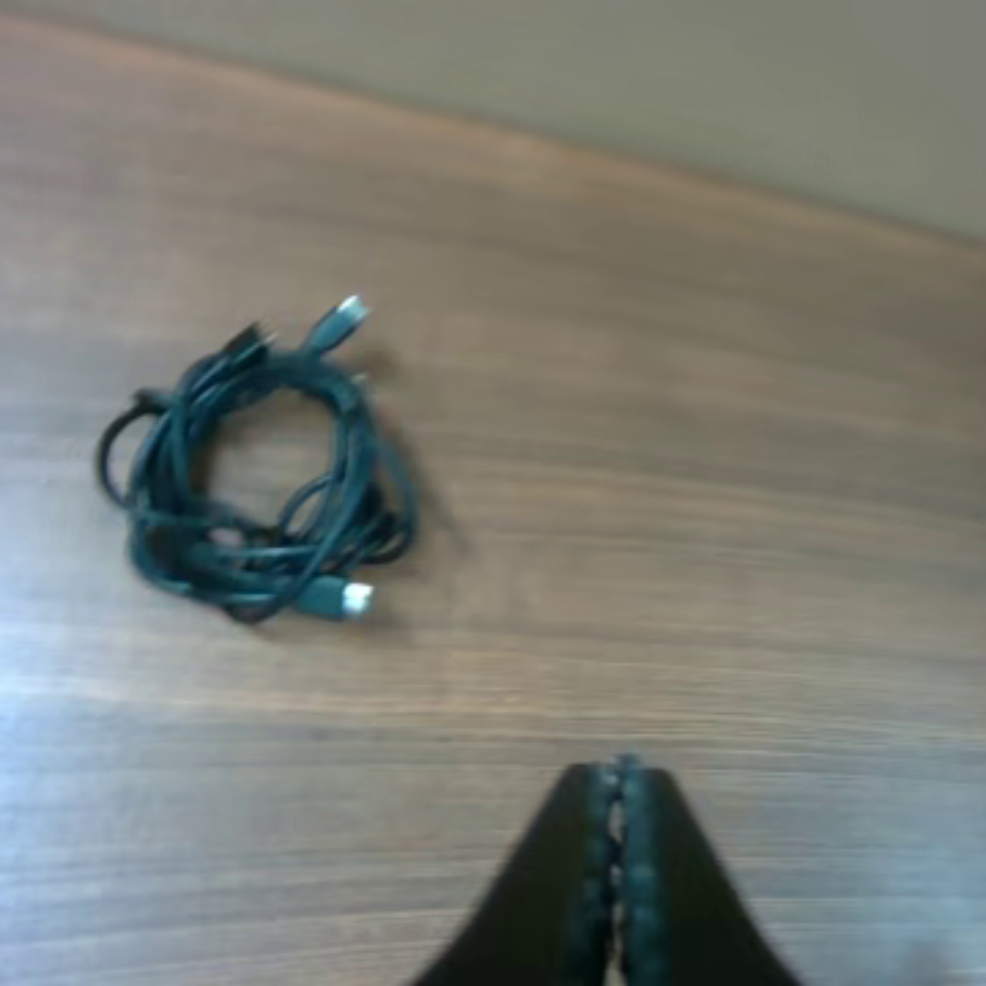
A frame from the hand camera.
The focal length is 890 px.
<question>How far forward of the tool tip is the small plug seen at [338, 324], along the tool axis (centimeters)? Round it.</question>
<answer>Still 37 centimeters.</answer>
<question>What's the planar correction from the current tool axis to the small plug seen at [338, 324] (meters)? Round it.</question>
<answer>Shift 0.15 meters left and 0.05 meters down.</answer>
